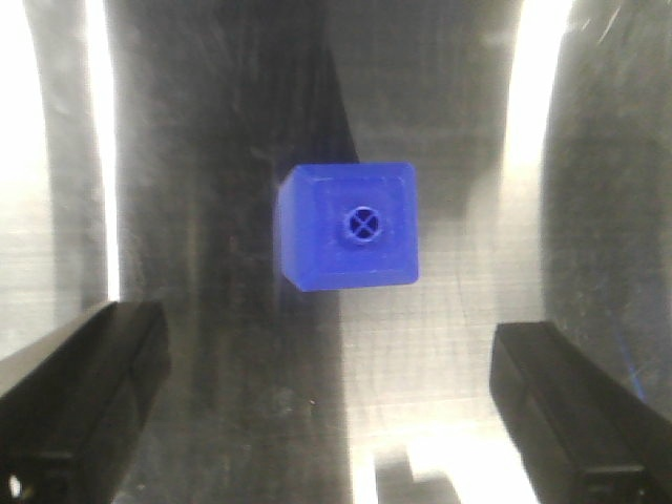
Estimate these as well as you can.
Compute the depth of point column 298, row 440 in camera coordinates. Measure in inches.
Approximately 9.5 in.
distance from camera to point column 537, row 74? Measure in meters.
That's 0.275 m.
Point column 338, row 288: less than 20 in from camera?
Yes.
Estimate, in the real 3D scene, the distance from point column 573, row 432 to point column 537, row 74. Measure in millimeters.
Roughly 234 mm in a straight line.
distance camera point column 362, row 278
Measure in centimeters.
It's about 18.2 cm away.
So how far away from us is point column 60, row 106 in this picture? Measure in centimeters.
I'd say 23.3 cm.
